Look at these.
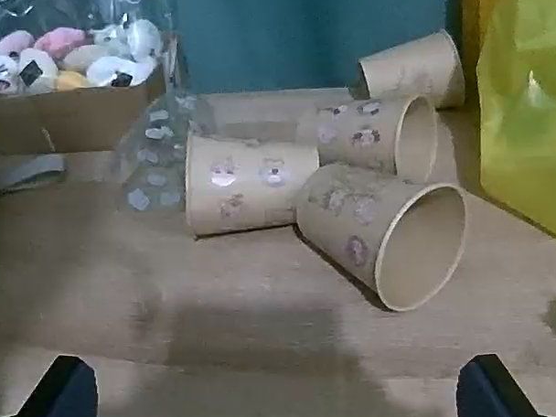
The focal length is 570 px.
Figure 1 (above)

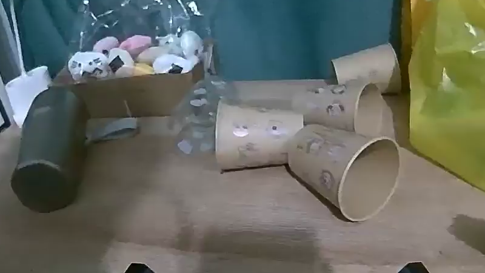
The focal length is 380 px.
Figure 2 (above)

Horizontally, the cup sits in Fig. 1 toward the right.
